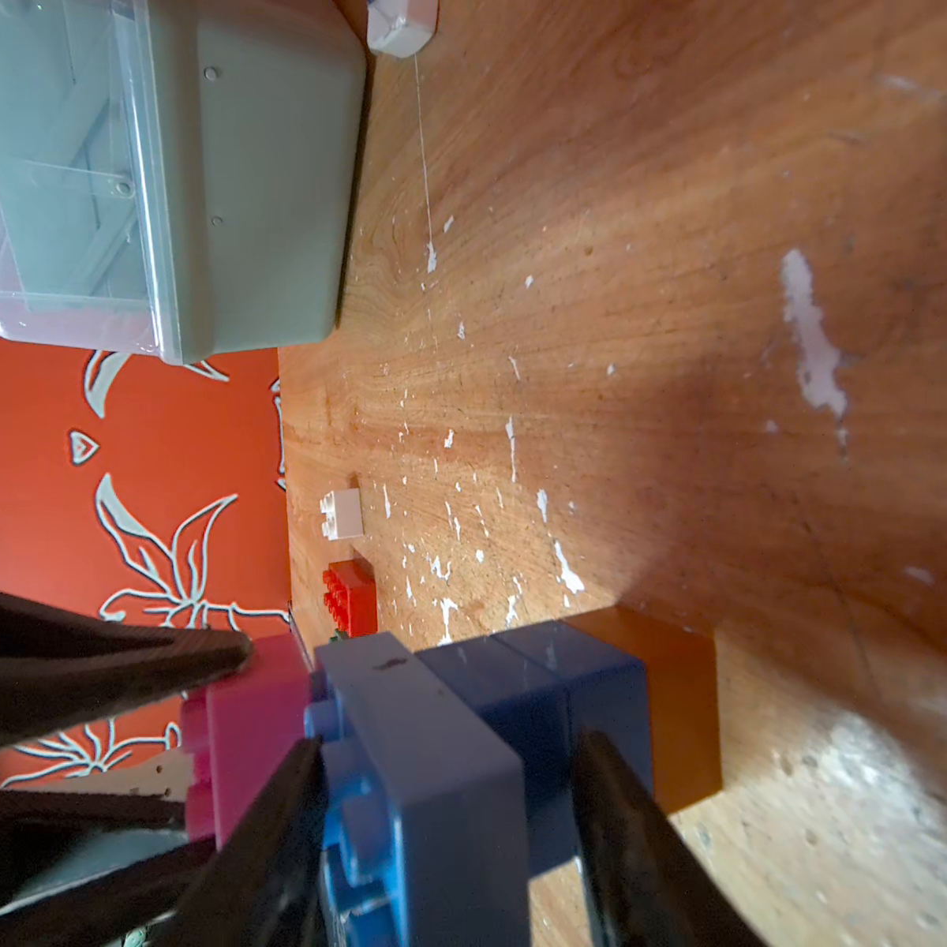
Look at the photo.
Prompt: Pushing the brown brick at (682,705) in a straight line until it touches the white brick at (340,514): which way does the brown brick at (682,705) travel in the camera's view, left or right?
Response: left

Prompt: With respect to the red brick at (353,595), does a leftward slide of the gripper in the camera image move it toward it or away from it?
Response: toward it

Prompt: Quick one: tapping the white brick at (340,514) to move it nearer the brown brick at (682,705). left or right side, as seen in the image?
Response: left

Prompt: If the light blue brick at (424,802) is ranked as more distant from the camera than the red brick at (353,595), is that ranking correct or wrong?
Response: wrong

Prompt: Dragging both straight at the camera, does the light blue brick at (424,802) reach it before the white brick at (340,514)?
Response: yes

